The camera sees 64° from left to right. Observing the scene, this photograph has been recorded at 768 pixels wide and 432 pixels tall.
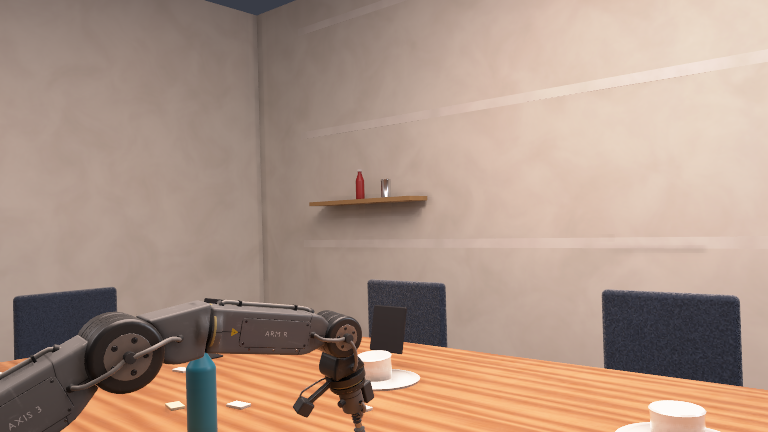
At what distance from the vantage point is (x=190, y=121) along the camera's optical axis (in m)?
5.015

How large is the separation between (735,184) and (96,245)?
404.4 cm

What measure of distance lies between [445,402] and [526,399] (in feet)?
0.670

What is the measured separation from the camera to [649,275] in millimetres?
3345

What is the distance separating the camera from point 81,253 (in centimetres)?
433.2

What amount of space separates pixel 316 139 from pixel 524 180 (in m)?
1.921

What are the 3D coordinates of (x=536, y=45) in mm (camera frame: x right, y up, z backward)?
(930, 1039, -3769)

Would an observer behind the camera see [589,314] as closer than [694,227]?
No

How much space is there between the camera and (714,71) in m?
3.129

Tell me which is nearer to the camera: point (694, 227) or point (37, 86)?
point (694, 227)

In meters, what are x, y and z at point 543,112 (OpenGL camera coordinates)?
(0.965, 0.626, -3.742)

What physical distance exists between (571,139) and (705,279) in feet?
3.458

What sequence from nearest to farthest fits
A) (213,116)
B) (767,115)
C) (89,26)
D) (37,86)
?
(767,115)
(37,86)
(89,26)
(213,116)

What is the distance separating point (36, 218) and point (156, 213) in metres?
0.858

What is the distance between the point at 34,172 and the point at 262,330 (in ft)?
12.655

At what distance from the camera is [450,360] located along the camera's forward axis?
6.616 ft

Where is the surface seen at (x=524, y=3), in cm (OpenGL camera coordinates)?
(86.8, 131.3, -381.9)

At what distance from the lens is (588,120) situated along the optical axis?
11.678ft

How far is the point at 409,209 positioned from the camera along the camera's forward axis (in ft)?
14.521

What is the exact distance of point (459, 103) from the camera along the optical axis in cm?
413.9

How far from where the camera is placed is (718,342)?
223.4 cm

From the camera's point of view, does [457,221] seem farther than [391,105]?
No

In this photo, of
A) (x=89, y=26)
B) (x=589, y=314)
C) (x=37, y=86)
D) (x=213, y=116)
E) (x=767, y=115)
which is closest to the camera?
(x=767, y=115)
